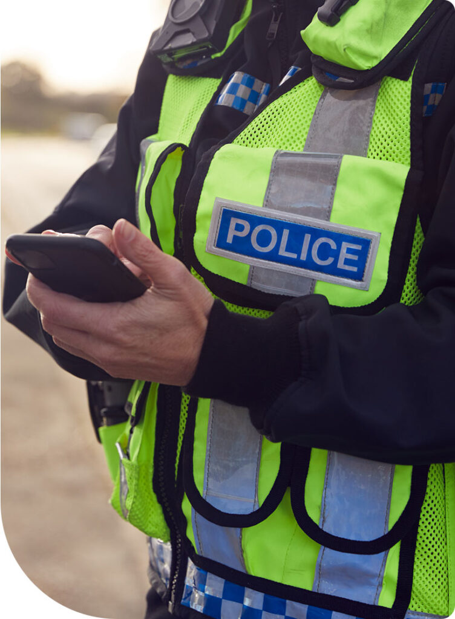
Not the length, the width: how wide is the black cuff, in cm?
9.2
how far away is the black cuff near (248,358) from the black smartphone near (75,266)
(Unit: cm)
16.5
